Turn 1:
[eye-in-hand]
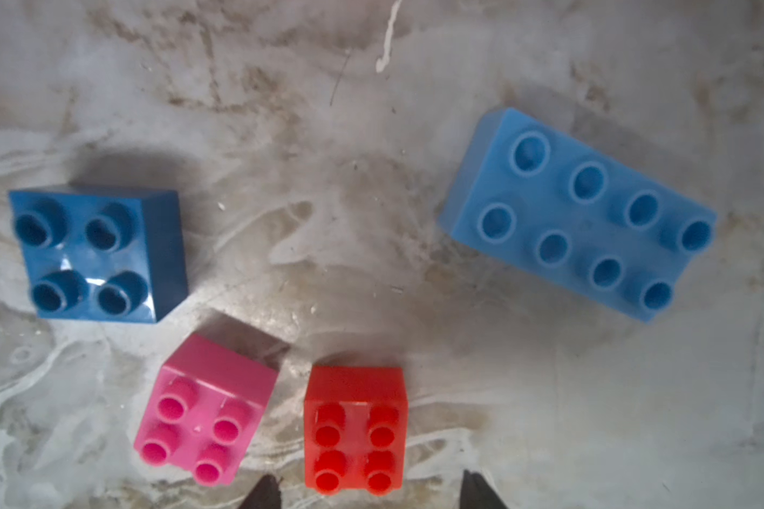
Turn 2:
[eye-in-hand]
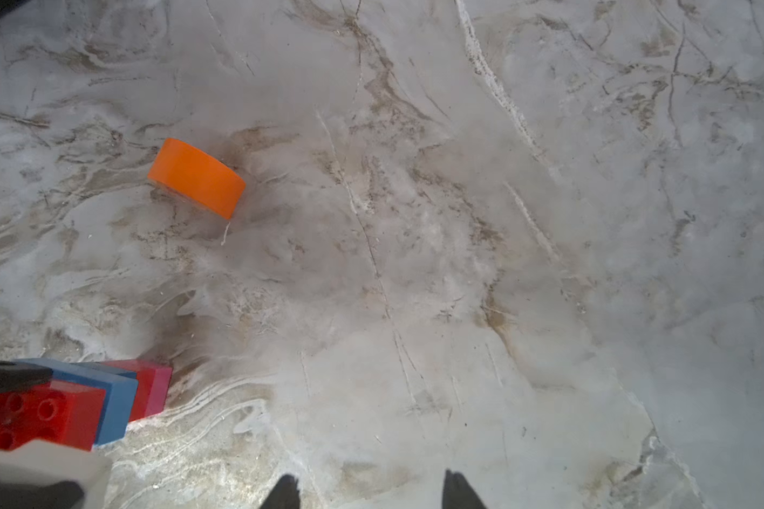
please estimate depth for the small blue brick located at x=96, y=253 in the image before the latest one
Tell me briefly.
The depth is 9.3cm.

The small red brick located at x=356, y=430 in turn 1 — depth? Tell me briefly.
About 11.2cm.

